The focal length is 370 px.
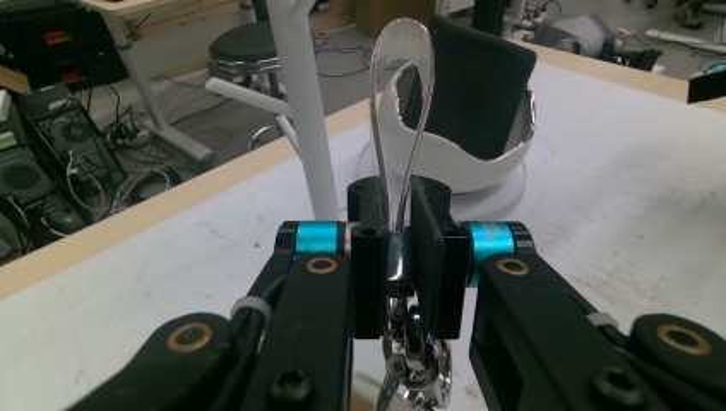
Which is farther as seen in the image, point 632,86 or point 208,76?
point 208,76

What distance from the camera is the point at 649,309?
0.260m

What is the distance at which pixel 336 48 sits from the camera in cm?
258.7

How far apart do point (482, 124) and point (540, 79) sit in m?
0.289

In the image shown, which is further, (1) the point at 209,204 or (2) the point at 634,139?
(2) the point at 634,139

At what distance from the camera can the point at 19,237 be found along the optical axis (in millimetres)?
1200

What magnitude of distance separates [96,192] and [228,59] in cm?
81.4

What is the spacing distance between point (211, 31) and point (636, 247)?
185.5cm

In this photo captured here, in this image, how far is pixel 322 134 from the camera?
0.241 m

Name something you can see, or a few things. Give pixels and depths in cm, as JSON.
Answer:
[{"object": "metal spoon", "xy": [403, 112], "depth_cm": 30.7}, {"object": "white egg-shaped cup", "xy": [461, 154], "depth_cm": 27.6}]

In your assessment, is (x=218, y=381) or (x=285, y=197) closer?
(x=218, y=381)

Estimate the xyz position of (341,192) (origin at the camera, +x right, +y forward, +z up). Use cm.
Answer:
(-2.2, 37.9, 1.3)

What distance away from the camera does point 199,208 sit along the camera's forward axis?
37.5cm

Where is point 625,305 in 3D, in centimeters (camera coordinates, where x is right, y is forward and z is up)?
(18.8, 26.3, -7.1)

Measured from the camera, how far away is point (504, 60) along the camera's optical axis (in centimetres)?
30.3

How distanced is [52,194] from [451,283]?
1.531m

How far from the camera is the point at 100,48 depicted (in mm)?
2209

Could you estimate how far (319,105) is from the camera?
9.00 inches
